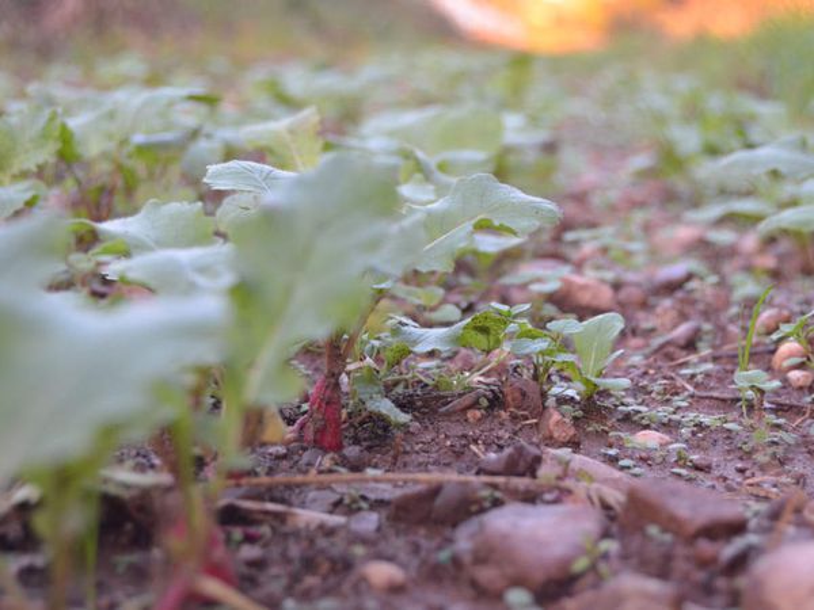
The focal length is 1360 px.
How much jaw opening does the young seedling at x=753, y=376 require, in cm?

~1.8cm.

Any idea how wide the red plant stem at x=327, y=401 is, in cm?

~1.3cm.

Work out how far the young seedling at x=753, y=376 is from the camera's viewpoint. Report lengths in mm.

~572mm.

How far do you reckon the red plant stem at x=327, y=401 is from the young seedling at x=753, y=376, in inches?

~7.2in.

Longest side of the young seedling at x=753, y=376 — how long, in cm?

~5.6cm.

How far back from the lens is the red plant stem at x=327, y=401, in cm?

~52.7cm.

